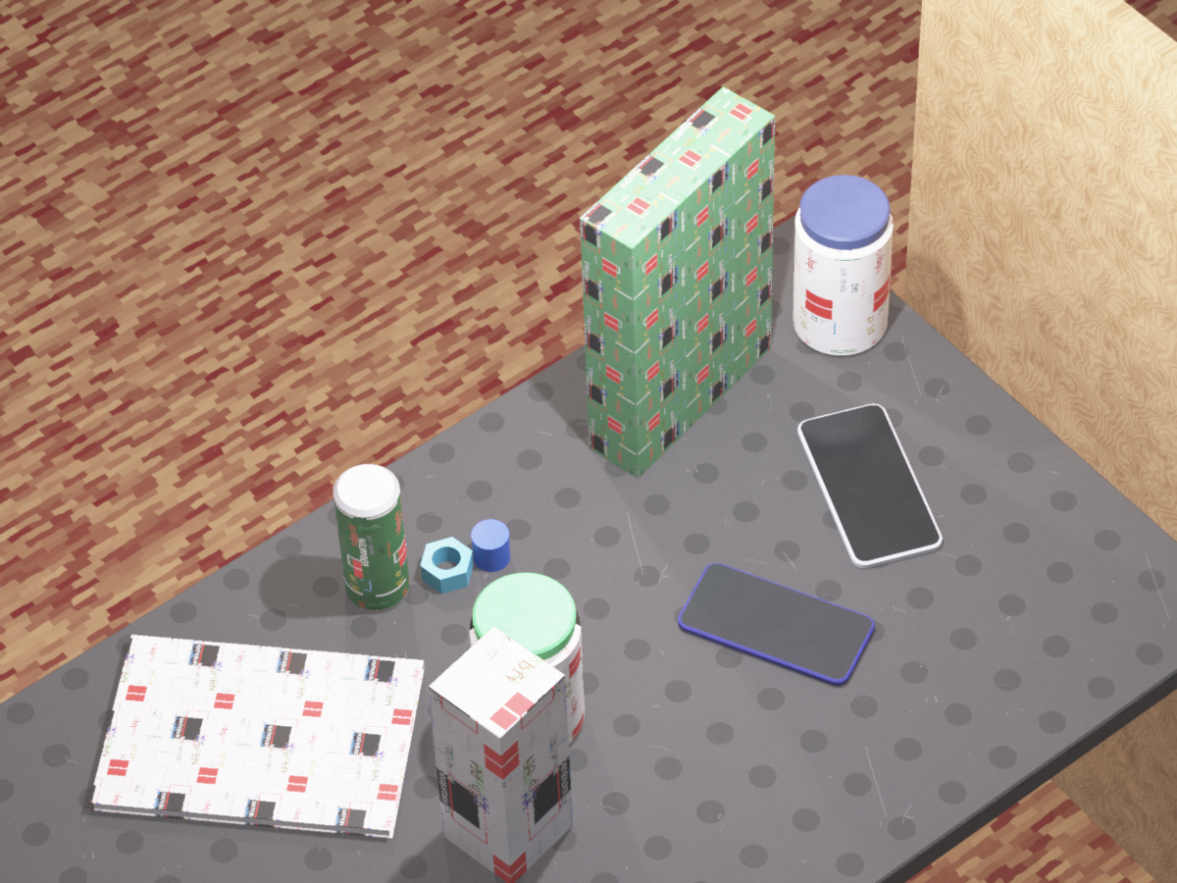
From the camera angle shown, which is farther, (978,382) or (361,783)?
(978,382)

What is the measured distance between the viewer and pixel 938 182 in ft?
11.17

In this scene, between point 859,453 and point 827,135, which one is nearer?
point 859,453

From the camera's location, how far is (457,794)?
285.3 cm

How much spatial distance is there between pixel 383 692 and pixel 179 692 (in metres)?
0.16

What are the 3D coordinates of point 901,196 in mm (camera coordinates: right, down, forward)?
(366, -286, 4362)

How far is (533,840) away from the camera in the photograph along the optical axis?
9.449 ft

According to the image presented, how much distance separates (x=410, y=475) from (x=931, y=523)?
1.443 ft

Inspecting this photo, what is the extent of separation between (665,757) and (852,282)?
45.4cm

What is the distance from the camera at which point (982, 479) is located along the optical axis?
313.4 cm

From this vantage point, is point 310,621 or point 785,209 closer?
point 310,621

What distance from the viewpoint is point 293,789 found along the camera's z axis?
9.651 feet

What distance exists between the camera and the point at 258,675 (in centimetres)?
301.2

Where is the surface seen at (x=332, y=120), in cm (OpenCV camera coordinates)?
(-30.5, -38.4, 446.4)

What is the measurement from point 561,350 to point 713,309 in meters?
1.14

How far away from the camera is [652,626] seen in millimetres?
3047

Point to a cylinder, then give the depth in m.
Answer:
[490,545], 3.064 m

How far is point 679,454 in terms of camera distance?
3.16 m
